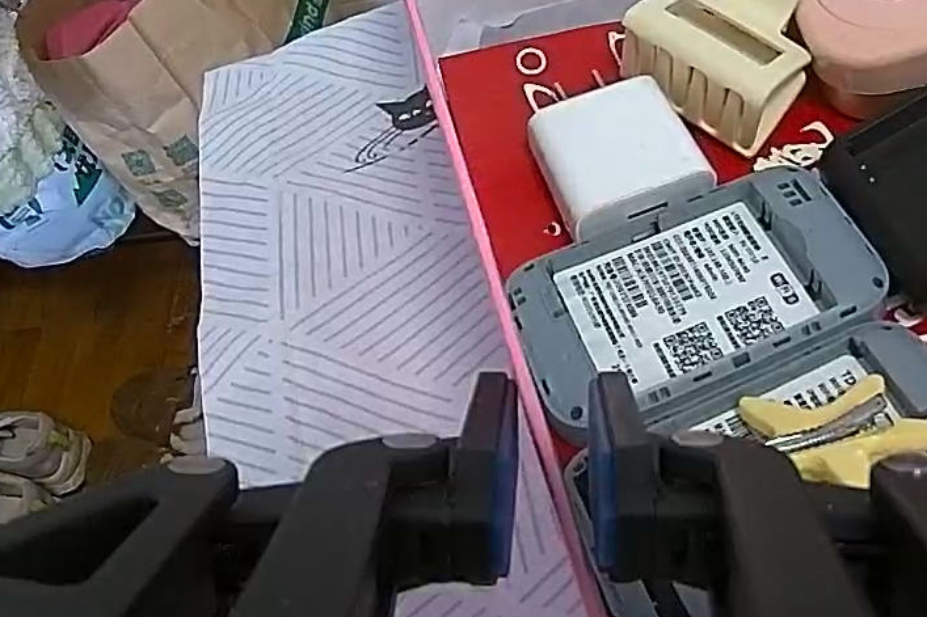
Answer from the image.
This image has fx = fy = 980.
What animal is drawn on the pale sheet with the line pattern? A black cat is drawn near its edge.
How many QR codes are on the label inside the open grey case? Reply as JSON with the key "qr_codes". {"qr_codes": 2}
the white adapter at 619,152, width
In mm, please. Leave out the unit. 43
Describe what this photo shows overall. A dark two-fingered gripper reaches over a surface that has a pale line-patterned section and a red section with various small items on it, including an open grey case, a white block-shaped adapter and yellow hair clips. To the left, there are bags and a pair of shoes on a brown wooden floor.
